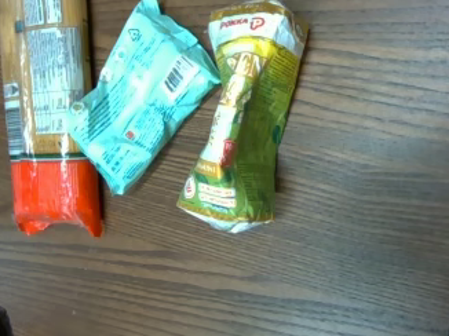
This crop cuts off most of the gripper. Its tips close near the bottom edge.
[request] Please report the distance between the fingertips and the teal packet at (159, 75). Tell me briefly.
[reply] About 0.240 m.
